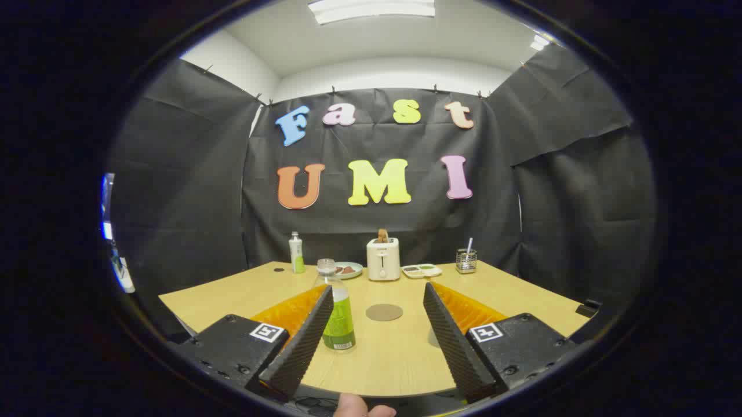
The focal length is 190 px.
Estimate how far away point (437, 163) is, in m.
1.003
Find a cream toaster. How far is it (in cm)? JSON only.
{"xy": [383, 259], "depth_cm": 68.1}
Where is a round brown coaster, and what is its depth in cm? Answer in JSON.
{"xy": [384, 312], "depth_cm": 40.7}
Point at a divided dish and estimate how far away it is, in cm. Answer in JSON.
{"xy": [422, 270], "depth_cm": 73.6}
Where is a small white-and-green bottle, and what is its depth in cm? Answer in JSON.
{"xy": [297, 253], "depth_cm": 75.1}
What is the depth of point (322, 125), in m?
1.085
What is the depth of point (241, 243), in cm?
92.4
